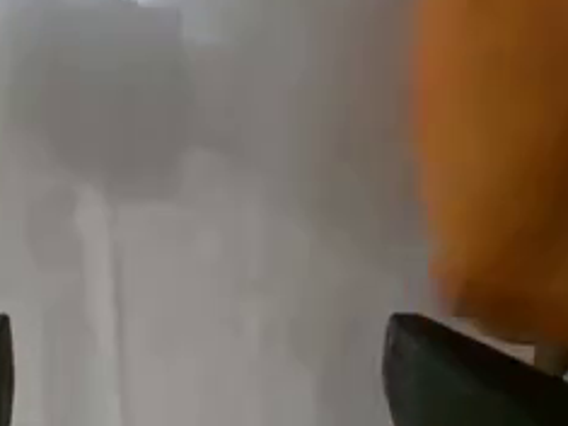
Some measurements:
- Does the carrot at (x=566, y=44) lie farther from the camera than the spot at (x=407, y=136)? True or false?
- False
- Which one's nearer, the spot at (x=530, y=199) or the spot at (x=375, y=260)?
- The spot at (x=530, y=199)
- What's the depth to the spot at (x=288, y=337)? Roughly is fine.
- 6 in
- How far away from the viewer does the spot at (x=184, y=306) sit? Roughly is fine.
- 6 in
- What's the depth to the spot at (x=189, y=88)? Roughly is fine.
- 5 in
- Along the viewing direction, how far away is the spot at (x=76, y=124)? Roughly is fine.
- 5 in
